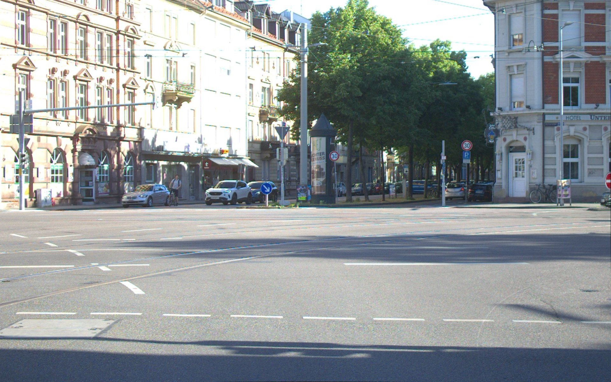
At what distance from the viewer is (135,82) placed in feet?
243

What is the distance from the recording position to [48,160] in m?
63.4

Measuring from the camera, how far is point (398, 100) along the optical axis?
68859mm

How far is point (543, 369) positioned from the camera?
27.8 ft

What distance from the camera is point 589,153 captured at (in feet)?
190

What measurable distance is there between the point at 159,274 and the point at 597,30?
153ft

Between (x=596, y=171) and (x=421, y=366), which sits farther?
(x=596, y=171)

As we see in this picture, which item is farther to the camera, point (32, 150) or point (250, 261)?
point (32, 150)

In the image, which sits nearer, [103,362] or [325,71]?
[103,362]

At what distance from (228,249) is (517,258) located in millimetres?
5175

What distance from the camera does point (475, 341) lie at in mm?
9707

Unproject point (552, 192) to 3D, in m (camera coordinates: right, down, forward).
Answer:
(13.07, 0.27, 57.23)

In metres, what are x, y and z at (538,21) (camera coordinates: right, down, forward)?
(12.52, -8.75, 57.94)

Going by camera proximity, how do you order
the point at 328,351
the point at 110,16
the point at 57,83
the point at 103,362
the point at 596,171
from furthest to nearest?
the point at 110,16 > the point at 57,83 > the point at 596,171 > the point at 328,351 > the point at 103,362

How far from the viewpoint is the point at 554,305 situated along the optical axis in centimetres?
1243

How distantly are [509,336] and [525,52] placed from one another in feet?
166

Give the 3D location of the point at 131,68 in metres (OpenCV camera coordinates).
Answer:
(-11.61, -7.94, 73.69)

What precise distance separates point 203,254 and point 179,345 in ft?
32.5

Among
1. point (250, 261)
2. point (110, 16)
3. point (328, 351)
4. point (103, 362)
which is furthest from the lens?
point (110, 16)

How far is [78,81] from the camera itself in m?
67.2

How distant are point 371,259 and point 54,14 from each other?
49890 millimetres

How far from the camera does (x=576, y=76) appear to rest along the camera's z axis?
2274 inches

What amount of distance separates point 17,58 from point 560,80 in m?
29.4
